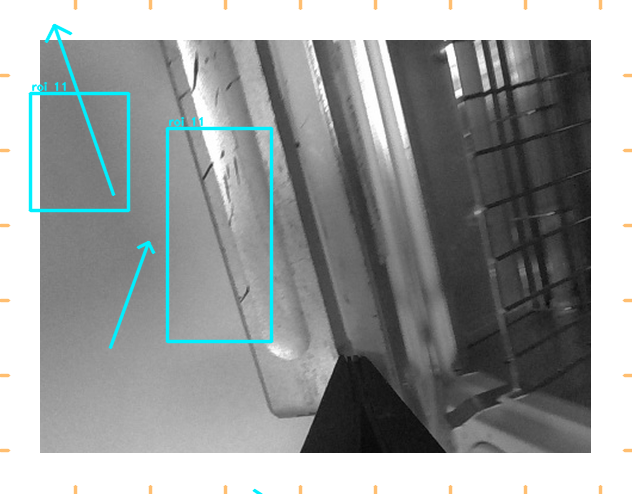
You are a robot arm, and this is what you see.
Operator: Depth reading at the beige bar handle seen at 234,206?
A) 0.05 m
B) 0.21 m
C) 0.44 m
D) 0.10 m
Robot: D
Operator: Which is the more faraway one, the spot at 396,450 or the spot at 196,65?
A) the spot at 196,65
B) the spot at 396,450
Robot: A
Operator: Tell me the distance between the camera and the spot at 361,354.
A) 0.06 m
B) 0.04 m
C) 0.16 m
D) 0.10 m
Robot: D
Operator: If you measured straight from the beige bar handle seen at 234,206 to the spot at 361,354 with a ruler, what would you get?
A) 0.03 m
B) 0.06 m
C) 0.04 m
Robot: C
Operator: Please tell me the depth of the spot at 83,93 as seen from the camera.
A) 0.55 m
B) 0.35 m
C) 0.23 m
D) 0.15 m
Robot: C
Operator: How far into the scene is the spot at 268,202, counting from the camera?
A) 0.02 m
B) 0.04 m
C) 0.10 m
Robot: C
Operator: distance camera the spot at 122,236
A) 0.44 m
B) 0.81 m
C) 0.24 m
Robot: C
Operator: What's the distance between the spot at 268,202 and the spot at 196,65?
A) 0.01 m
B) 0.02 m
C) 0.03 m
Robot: C
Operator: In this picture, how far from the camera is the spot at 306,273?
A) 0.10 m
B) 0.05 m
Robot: A
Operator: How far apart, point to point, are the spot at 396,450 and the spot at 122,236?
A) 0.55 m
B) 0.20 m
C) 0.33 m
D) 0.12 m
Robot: B
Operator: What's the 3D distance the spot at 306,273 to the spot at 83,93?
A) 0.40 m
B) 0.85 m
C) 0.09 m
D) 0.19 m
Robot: D
